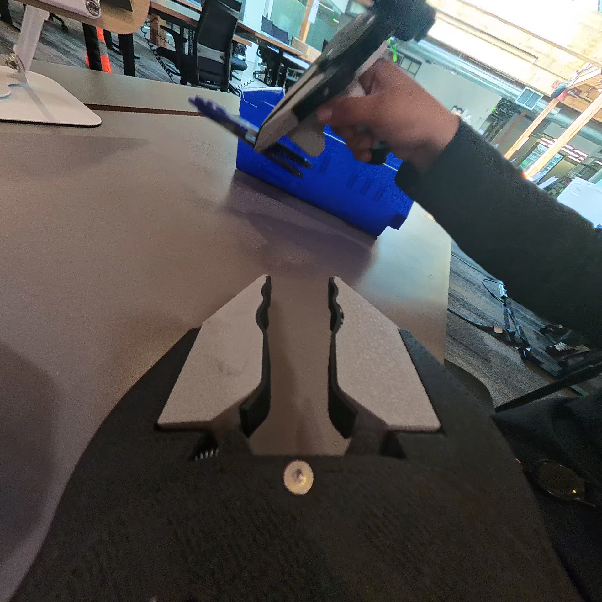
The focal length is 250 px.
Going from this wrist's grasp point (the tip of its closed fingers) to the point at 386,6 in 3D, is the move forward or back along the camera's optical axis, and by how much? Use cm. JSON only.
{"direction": "forward", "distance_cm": 5.5}

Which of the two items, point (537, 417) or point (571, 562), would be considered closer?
point (571, 562)

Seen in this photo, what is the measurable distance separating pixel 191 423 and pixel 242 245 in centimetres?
23.9

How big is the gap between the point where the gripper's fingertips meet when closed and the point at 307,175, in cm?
29.7

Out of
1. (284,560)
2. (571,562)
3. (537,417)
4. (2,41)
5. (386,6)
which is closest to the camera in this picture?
(284,560)

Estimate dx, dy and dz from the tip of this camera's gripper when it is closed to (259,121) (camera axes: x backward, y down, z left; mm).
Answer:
(-201, -237, 57)

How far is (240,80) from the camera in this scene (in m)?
4.185

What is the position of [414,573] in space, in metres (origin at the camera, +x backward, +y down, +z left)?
(-0.039, 0.042, -0.018)

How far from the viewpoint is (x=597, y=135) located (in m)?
4.879

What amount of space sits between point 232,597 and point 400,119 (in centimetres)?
32.7

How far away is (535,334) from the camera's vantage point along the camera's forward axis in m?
2.222

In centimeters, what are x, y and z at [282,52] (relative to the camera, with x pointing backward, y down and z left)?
(-337.7, -332.6, 24.9)

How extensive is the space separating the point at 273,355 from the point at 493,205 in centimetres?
29.9

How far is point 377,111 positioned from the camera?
24.6 cm

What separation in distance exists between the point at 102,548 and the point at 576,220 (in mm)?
454

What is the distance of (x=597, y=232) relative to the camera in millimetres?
300

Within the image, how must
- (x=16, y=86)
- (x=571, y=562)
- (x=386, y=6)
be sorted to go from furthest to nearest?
(x=16, y=86), (x=386, y=6), (x=571, y=562)

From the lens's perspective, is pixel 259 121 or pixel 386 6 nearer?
pixel 386 6

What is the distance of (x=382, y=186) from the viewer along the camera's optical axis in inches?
14.60

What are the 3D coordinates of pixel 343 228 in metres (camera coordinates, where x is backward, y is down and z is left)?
(-0.408, -0.117, -0.069)

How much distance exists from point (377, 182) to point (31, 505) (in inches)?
17.01

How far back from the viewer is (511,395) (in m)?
1.505

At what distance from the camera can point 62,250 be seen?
0.194 meters

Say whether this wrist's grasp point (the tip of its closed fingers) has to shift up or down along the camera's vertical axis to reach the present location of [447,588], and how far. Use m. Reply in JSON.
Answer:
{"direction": "down", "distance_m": 0.058}

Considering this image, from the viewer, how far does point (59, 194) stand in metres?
0.232

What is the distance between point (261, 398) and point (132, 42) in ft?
10.804

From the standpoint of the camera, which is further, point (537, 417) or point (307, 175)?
point (307, 175)
